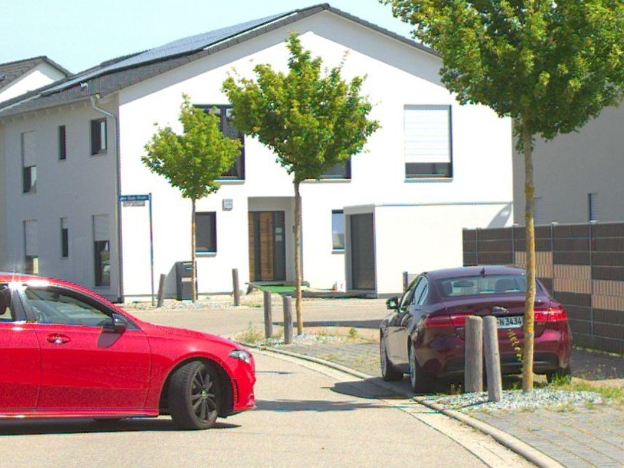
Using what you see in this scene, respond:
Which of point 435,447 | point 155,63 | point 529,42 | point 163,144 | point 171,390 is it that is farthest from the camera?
point 155,63

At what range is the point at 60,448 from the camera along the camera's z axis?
65.1ft

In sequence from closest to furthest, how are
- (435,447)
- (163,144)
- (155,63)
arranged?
(435,447) < (163,144) < (155,63)

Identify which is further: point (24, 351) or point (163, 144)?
point (163, 144)

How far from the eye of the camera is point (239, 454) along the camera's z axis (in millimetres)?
19328

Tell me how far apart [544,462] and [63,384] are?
189 inches

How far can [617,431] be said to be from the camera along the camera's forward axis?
21239mm

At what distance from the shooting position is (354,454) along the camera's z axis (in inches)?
763

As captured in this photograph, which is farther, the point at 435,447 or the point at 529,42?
the point at 529,42

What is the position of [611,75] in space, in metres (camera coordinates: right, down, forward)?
(3.06, -1.61, 25.66)

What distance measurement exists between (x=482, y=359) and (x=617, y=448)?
8.73 meters

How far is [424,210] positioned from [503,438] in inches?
1883

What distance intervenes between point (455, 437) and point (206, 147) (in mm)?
42431

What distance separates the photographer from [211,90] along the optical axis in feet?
237

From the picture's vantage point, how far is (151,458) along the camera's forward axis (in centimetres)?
1902

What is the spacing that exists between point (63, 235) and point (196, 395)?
187ft

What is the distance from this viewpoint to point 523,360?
83.0ft

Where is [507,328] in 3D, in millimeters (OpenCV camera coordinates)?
(1979, 945, 25267)

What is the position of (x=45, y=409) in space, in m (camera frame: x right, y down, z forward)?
(-2.29, 1.50, 21.49)

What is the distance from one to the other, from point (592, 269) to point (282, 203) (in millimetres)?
36949

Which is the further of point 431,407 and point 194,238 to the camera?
point 194,238

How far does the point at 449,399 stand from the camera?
89.4ft

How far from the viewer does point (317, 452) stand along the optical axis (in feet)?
64.9
